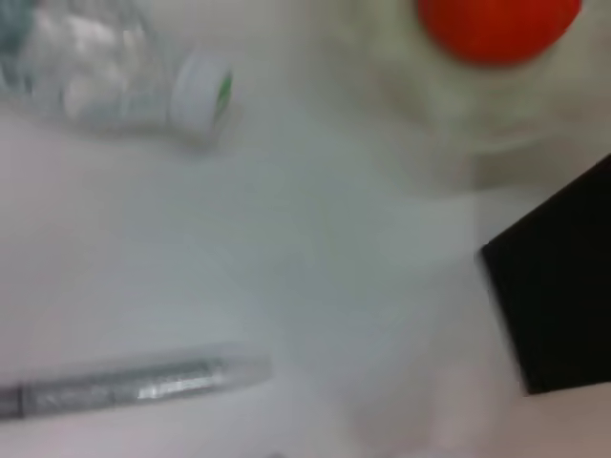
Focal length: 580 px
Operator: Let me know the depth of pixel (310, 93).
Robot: approximately 0.289 meters
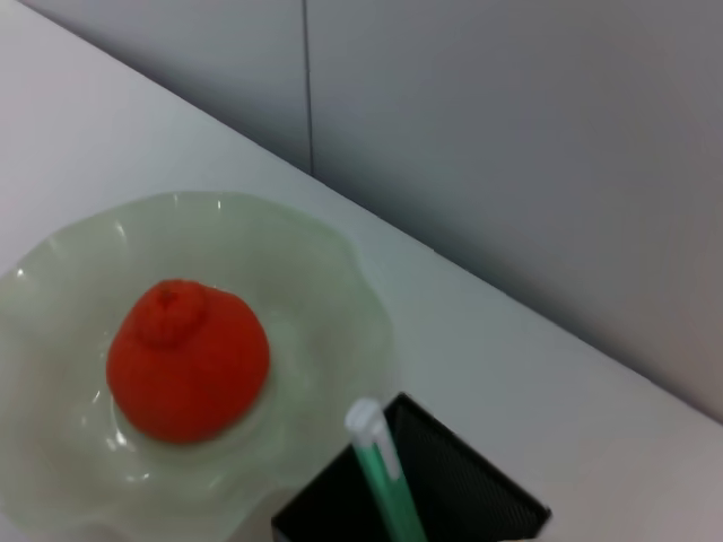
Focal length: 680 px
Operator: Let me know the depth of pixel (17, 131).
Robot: approximately 0.553 meters
